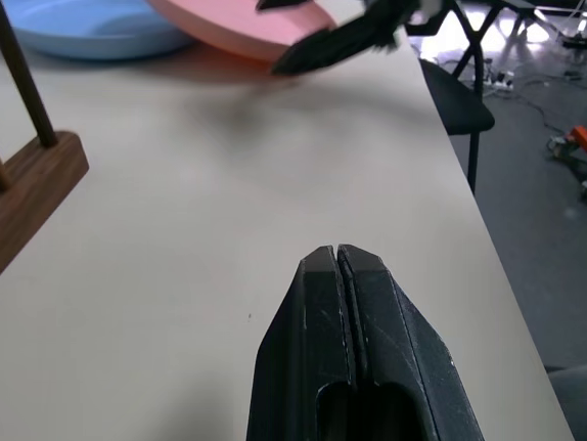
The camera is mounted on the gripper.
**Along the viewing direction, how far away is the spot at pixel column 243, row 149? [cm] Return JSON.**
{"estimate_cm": 24.4}

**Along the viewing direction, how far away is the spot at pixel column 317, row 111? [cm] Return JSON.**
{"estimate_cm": 28.8}

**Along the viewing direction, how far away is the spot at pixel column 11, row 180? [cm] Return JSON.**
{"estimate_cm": 18.0}

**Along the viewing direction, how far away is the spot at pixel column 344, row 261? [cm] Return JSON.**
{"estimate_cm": 8.5}

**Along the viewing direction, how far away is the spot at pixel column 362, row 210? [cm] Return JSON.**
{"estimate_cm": 21.1}

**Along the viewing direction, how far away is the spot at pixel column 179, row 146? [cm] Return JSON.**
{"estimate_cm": 24.2}

